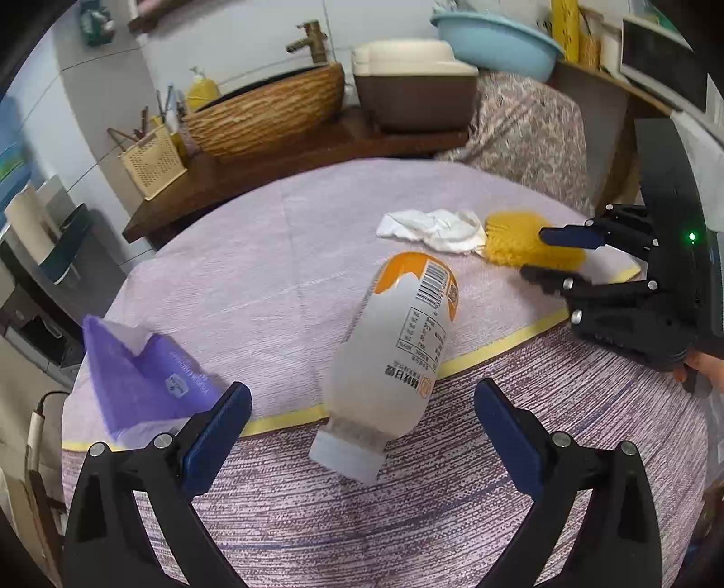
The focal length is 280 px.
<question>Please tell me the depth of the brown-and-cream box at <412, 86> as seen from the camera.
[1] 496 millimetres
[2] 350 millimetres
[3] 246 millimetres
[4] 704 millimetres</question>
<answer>[2]</answer>
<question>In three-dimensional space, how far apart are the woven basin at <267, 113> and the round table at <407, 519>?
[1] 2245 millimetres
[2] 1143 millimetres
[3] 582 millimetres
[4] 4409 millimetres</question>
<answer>[3]</answer>
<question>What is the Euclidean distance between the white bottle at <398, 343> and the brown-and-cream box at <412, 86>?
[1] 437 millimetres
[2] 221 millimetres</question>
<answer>[1]</answer>
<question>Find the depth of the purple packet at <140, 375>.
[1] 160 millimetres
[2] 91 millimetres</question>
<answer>[1]</answer>
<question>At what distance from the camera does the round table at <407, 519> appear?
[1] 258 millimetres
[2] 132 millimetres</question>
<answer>[2]</answer>
